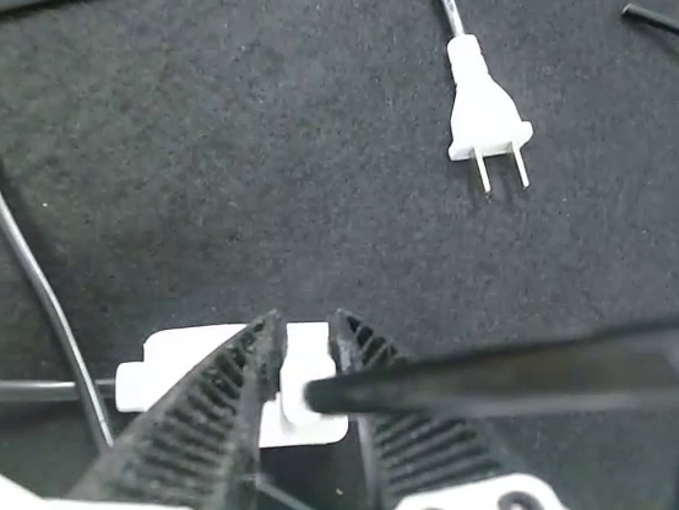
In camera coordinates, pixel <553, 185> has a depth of 18 cm.
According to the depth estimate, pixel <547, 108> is 19 cm from the camera.
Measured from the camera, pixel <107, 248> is 15 cm away.
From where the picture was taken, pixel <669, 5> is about 20 cm away.
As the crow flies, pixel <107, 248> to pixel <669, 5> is 21 cm.
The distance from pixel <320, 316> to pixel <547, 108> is 10 cm.
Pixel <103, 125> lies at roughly 16 cm from the camera.
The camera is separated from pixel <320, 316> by 16 cm.
